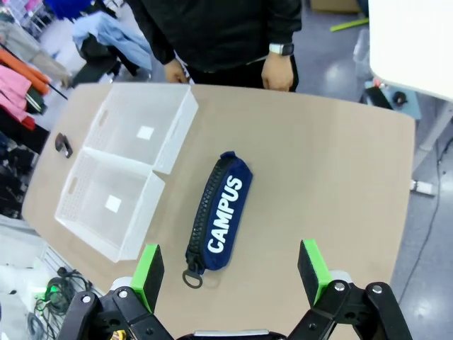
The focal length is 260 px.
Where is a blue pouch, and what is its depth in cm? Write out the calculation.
Location: (217, 217)
Edges: (199, 287), (235, 155)
Size in the image = sqrt((235 - 199)^2 + (287 - 155)^2) = 137 px
Physical size ≈ 25.1 cm
Distance = focal length * physical size / size in the image = 260 * 25.1 / 137 = 47.6 cm
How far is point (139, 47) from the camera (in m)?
1.93
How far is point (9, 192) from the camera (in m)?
2.13
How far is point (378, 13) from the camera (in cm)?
56.9
